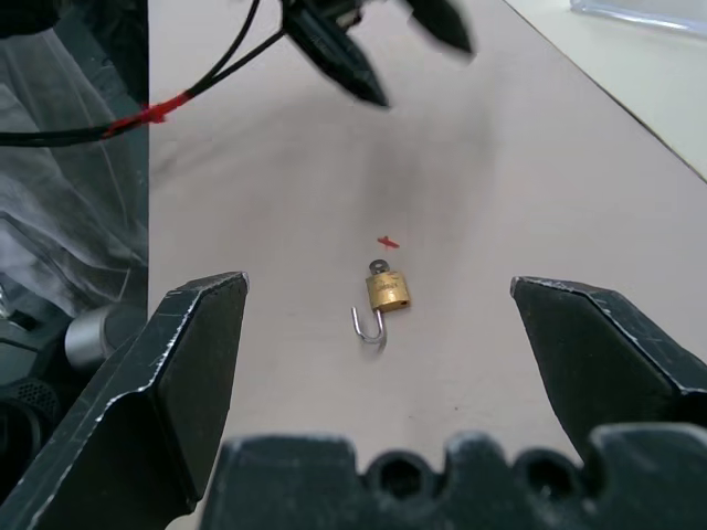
1. The point at <384, 213> — depth (centimetres)? Leave out the unit.
30.8
2. Is distance camera to the point at <313, 203> smaller than 51 cm?
yes
3. What is the direct line distance between the point at <313, 203> and the point at <325, 422> (centimetres)? Leave out the unit.
15.7
4. With the point at <325, 422> as zero, what's the depth of the point at <631, 119> (centimetres)? Leave out the unit.
10.7
5. At what distance from the camera does the point at <461, 129> appear (centimetres)? Leave out the unit.
34.7
6. distance camera the point at <298, 208>
In centimetres, please. Leave out the unit.
32.0
